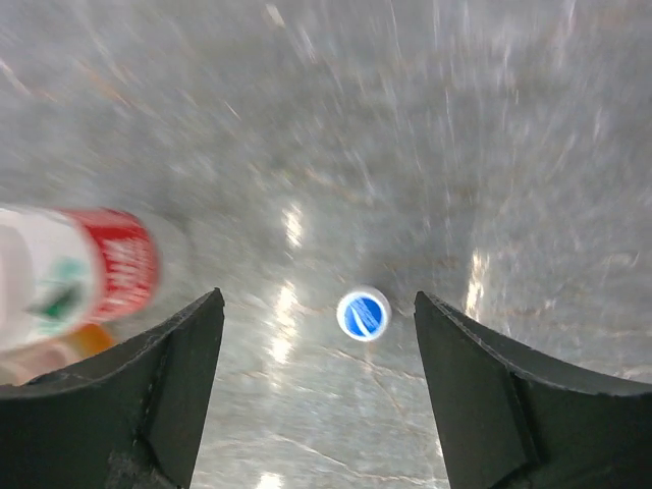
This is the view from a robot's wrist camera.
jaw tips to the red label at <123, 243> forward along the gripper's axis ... 0.058m
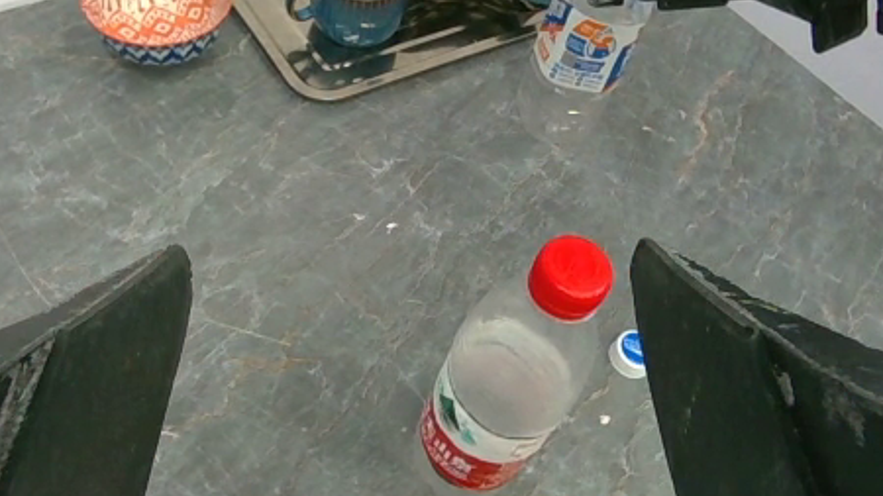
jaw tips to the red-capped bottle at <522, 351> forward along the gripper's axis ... 0.070m
